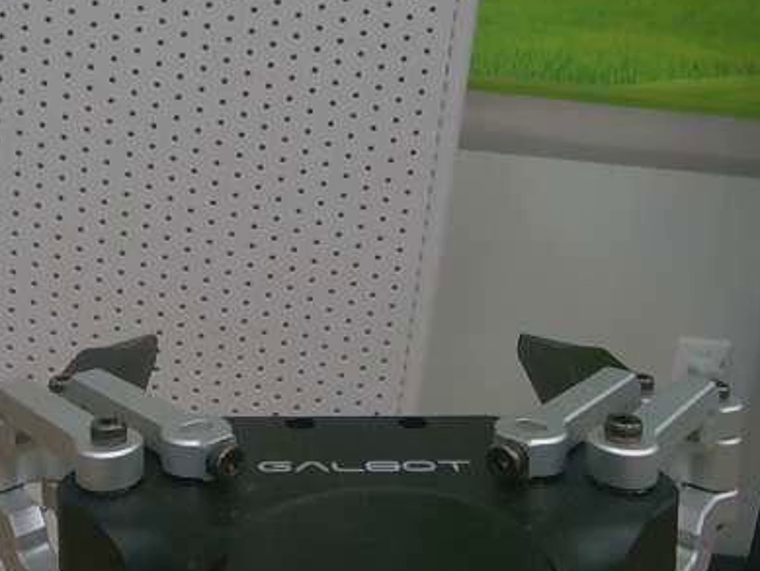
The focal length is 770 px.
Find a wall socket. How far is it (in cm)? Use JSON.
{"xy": [698, 356], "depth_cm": 118.3}
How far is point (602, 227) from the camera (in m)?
1.148
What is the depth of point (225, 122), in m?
0.602
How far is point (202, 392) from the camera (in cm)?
64.3
